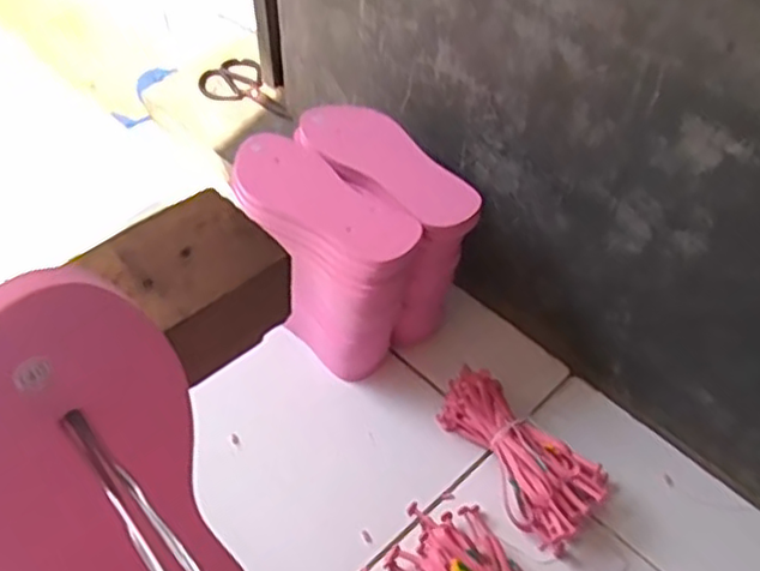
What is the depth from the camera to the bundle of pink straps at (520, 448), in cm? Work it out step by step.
Edge pixels: (444, 398), (587, 517)
Actual size parallel to the image plane: about 20.3 cm
Apparent size = sqrt((587 - 444)^2 + (517 - 398)^2) = 186 px
Focal length: about 770 px
Distance = focal length * actual size / apparent size = 770 * 20.3 / 186 = 84.0 cm
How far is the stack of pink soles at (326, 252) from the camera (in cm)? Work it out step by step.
Edge pixels: (230, 184), (403, 298)
Actual size parallel to the image plane: about 24.3 cm
Apparent size = sqrt((403 - 230)^2 + (298 - 184)^2) = 207 px
Distance = focal length * actual size / apparent size = 770 * 24.3 / 207 = 90.4 cm
